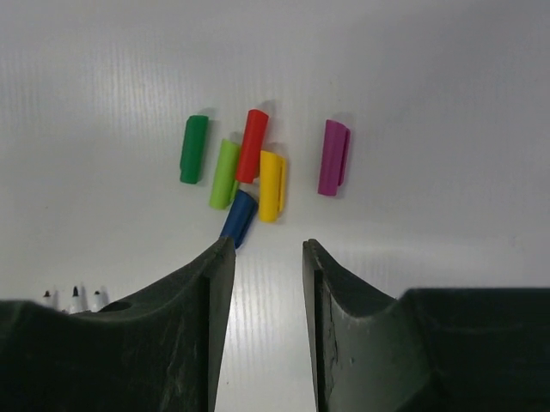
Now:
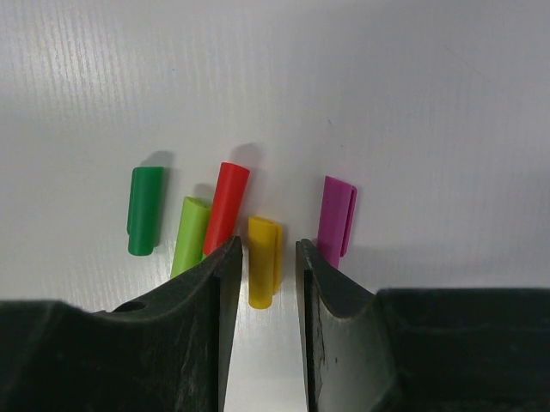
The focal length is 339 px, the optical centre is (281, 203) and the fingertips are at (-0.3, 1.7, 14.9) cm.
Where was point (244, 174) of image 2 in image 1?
[264, 118]
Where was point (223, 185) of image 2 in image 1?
[249, 127]
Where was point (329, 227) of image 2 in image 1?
[329, 159]
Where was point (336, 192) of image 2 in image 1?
[334, 132]
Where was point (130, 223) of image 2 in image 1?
[182, 161]
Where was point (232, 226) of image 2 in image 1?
[255, 158]
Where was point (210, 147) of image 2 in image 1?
[243, 104]
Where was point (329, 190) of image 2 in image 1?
[329, 130]
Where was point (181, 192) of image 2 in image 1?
[220, 137]
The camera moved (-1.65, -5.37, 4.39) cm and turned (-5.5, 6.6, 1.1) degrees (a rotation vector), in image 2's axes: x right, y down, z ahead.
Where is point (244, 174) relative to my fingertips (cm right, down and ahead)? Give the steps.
Same point in image 1: (264, 118)
Lens distortion: small
Without the rotation = (264, 118) rotated by (5.5, -6.6, -1.1) degrees = (221, 82)
Disparity in y = 82 - 174 = -92 px
Pixels from centre = 82 - 203 = -121 px
Depth = (focal length * move down - pixels from centre * move ahead) / disparity = (339 * (-5.37) - (-121) * 4.39) / (-92) = (-1820.43 - (-531.19)) / (-92) = -1289.24 / (-92) = 14.0 cm
Right of the camera = (x - centre x) * depth / focal length = (244 - 281) * 14.0 / 339 = -1.5 cm
Down from the camera = (y - centre y) * depth / focal length = (174 - 203) * 14.0 / 339 = -1.2 cm
Offset = (right, down, depth) - fingertips = (-1.5, -1.2, 14.0) - (-0.3, 1.7, 14.9) = (-1.2, -2.9, -0.9) cm
Between the fingers? no
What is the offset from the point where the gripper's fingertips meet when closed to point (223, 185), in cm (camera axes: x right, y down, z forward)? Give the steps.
Same point in image 1: (249, 127)
Lens distortion: small
Without the rotation = (249, 127) rotated by (5.5, -6.6, -1.1) degrees = (206, 91)
Disparity in y = 91 - 185 = -94 px
Pixels from centre = 91 - 203 = -112 px
Depth = (focal length * move down - pixels from centre * move ahead) / disparity = (339 * (-5.37) - (-112) * 4.39) / (-94) = (-1820.43 - (-491.68)) / (-94) = -1328.75 / (-94) = 14.1 cm
Right of the camera = (x - centre x) * depth / focal length = (223 - 281) * 14.1 / 339 = -2.4 cm
Down from the camera = (y - centre y) * depth / focal length = (185 - 203) * 14.1 / 339 = -0.7 cm
Offset = (right, down, depth) - fingertips = (-2.4, -0.7, 14.1) - (-0.3, 1.7, 14.9) = (-2.1, -2.4, -0.8) cm
Between the fingers? no
